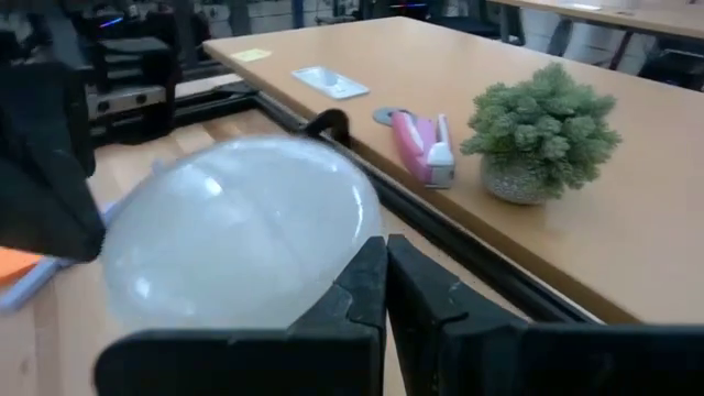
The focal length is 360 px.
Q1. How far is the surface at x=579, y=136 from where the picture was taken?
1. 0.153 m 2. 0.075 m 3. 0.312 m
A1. 3

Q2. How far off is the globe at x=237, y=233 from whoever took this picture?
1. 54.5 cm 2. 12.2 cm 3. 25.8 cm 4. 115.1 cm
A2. 2

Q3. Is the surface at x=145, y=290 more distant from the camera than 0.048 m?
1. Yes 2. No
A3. 1

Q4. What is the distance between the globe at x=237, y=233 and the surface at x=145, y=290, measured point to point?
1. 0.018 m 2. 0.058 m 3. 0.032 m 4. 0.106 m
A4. 3

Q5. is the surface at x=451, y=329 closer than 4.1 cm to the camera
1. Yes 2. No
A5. 2

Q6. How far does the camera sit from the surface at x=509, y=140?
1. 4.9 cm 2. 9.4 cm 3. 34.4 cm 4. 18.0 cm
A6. 3

